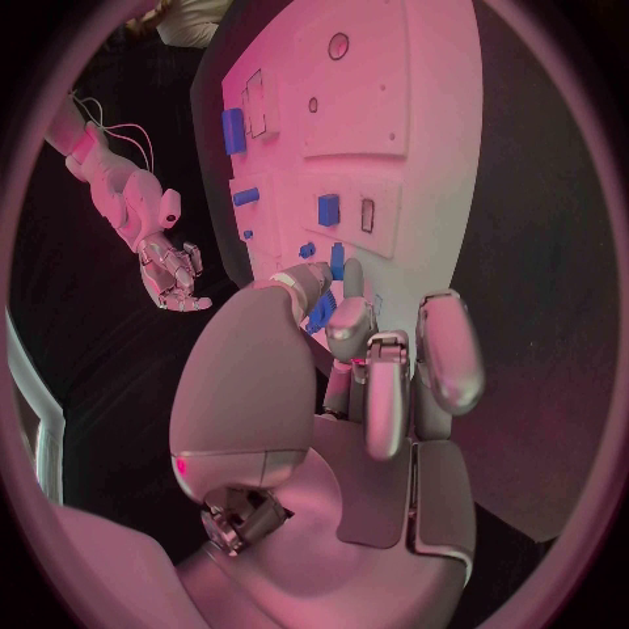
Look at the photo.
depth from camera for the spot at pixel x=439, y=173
0.094 m or so.
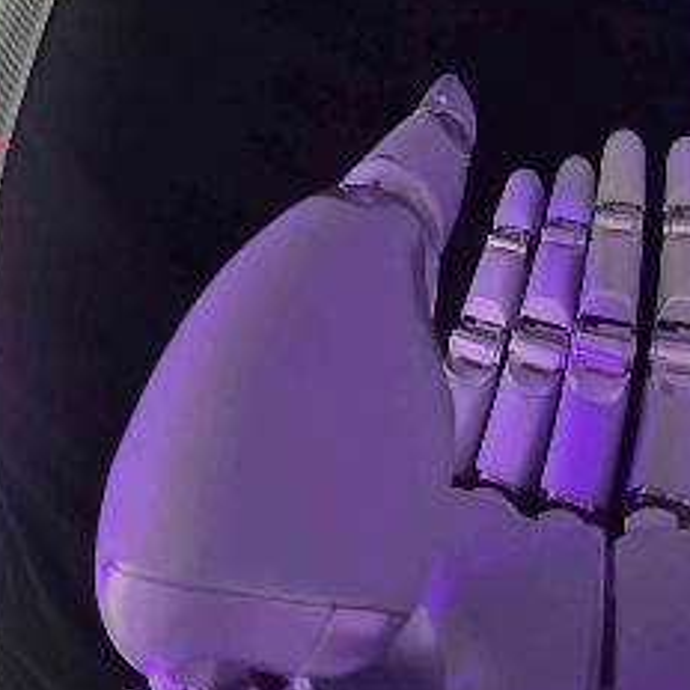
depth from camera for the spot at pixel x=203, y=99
0.755 m or so.
